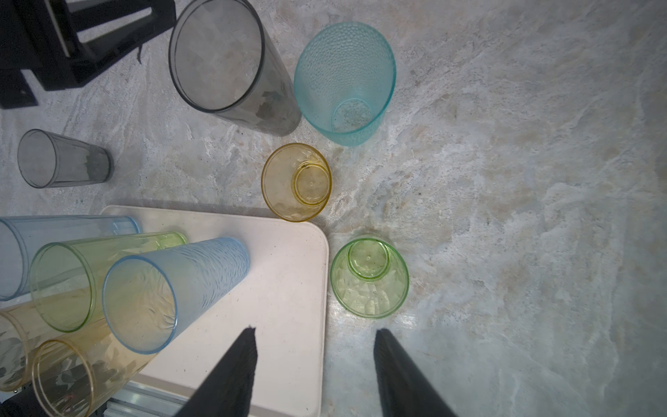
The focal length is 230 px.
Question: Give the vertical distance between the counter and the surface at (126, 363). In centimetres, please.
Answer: 10.5 centimeters

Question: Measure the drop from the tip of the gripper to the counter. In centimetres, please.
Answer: 21.6 centimeters

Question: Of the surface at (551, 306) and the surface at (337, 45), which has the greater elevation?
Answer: the surface at (337, 45)

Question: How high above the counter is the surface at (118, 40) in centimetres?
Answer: 18.4 centimeters

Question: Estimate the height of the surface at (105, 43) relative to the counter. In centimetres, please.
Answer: 19.0 centimeters

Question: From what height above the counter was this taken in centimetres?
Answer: 30.7 centimeters

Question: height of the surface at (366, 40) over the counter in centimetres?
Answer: 11.0 centimeters

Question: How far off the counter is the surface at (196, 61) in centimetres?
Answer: 12.0 centimeters

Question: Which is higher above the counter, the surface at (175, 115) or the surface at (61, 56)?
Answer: the surface at (61, 56)

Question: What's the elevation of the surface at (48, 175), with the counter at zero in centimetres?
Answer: 8.0 centimeters

